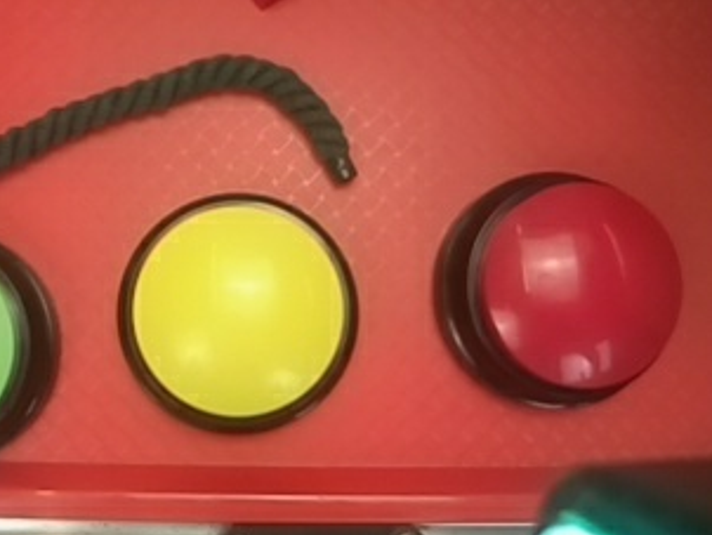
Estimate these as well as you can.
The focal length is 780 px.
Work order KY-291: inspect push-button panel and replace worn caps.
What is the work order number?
KY-291

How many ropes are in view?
One rope

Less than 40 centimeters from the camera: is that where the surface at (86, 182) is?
yes

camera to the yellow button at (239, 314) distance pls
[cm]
25.7 centimeters

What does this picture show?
It shows large round push buttons with dark rims on a red surface, with a dark twisted rope lying behind them.

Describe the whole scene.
A red textured surface holds a row of dome-shaped buttons in dark rims: a green one cut off at the left edge, a yellow one, and a red one on the right. A dark twisted rope comes in from the left and bends down above the yellow button. A dark object with a teal glow is partly visible at the bottom right corner.

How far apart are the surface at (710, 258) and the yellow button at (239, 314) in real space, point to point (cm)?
19.3 centimeters

